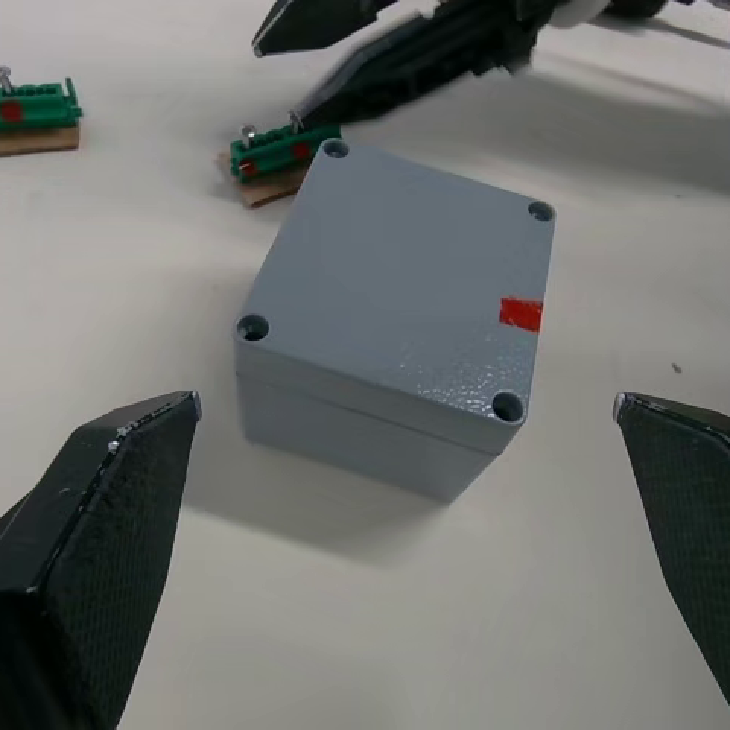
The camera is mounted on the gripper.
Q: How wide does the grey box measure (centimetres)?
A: 7.2 cm
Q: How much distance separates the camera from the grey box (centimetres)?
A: 16.7 cm
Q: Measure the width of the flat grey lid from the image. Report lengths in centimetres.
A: 7.1 cm
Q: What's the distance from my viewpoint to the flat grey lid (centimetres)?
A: 15.7 cm
